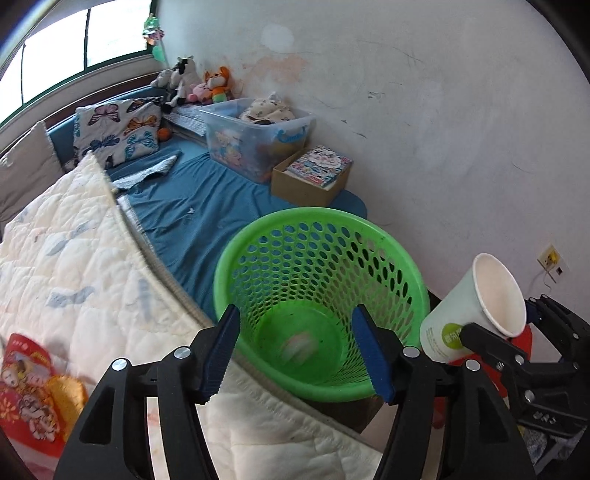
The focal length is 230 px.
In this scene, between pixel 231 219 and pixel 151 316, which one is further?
pixel 231 219

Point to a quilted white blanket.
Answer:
(74,266)

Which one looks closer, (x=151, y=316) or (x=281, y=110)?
(x=151, y=316)

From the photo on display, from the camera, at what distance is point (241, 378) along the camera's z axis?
149 mm

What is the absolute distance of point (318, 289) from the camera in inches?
18.02

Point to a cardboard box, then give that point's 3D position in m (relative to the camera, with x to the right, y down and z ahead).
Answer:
(300, 190), at (0.020, -0.200, 0.729)

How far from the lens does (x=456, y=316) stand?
0.405ft

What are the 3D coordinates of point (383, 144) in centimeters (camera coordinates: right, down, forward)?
(32.1, -38.4, 70.6)

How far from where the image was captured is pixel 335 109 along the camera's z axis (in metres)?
0.741

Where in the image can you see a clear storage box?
(258, 137)

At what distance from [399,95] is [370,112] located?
0.133m

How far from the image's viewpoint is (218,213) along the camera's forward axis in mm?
703

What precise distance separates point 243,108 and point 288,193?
561mm

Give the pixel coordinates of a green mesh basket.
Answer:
(369,229)

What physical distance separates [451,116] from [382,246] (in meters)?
0.567

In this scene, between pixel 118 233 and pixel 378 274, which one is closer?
pixel 118 233

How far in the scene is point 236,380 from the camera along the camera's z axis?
0.146m

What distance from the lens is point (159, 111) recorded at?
1025mm

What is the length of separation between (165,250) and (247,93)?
89.1cm

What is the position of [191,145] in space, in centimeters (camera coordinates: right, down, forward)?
(-55.6, -57.2, 104.1)

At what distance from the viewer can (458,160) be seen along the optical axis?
0.552 meters

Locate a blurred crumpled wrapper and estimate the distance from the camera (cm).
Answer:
(299, 345), 43.1 cm
